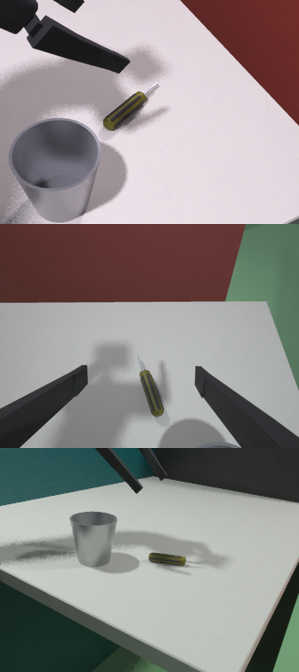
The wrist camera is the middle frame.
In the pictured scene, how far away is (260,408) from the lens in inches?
11.02

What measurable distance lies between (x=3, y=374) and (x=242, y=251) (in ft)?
7.917

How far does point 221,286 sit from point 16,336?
2.253 ft

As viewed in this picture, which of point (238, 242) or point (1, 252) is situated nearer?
point (238, 242)

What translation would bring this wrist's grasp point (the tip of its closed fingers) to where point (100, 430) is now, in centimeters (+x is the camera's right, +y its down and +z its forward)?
(-6.4, 10.5, 12.0)

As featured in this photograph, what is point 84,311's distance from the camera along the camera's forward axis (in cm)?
44.2

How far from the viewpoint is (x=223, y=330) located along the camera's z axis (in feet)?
1.208

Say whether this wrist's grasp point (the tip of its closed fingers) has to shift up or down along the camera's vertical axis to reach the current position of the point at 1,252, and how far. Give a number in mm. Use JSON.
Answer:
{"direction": "up", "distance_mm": 351}

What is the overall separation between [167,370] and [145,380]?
0.047 m

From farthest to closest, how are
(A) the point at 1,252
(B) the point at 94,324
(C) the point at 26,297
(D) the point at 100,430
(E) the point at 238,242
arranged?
1. (C) the point at 26,297
2. (A) the point at 1,252
3. (E) the point at 238,242
4. (B) the point at 94,324
5. (D) the point at 100,430

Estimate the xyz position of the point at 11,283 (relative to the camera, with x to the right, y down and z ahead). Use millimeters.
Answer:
(-611, -232, 868)

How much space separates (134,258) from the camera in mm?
705

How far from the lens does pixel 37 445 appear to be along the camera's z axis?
28.2 centimetres

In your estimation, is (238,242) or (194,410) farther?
(238,242)

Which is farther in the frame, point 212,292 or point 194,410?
point 212,292

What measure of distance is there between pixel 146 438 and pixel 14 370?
0.903 feet

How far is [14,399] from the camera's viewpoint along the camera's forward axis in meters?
0.329

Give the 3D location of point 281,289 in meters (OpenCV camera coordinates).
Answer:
(1.160, -0.410, 1.730)

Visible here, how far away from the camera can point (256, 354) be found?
13.06 inches

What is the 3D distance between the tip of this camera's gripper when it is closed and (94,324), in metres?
0.279

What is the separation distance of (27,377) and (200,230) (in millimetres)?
604

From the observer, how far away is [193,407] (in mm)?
291

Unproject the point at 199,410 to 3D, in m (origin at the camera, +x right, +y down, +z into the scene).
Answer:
(0.074, 0.108, 0.287)

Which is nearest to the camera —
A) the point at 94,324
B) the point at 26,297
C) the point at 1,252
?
the point at 94,324

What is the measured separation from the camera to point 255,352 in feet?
1.094

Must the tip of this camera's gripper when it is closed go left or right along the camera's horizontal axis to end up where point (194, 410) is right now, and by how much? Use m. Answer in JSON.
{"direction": "right", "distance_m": 0.073}

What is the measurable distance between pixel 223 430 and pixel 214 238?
1.871 ft
